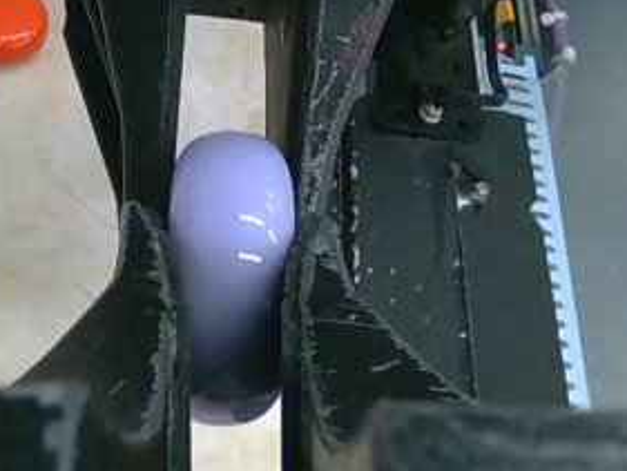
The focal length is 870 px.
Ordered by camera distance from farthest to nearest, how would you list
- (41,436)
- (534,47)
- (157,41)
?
(534,47), (157,41), (41,436)

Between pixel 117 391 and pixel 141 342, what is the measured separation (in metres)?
0.014

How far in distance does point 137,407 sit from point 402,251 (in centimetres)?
40.9

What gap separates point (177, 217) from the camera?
0.431ft

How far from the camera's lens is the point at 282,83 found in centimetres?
17.0

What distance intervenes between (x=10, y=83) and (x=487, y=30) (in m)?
0.281

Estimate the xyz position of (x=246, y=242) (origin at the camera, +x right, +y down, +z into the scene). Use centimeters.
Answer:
(-1.0, 0.1, 12.8)

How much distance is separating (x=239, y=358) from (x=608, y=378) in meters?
0.428

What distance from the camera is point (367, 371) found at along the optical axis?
8.6 cm

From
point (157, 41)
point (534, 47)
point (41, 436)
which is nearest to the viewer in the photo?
point (41, 436)

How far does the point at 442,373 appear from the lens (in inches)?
17.94

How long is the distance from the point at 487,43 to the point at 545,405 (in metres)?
0.213

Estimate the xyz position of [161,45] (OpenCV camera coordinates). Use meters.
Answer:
(-0.026, -0.032, 0.143)

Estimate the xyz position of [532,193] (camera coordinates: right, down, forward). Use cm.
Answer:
(12.6, -2.6, 51.8)

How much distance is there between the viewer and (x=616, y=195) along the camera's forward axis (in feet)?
1.776

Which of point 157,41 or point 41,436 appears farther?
point 157,41

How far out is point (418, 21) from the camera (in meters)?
0.524

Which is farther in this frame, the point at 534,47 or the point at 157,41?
the point at 534,47

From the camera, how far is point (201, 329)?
9.6 centimetres

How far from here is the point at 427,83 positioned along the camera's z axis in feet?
1.700

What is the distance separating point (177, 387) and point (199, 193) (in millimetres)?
54

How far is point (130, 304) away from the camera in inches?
4.09
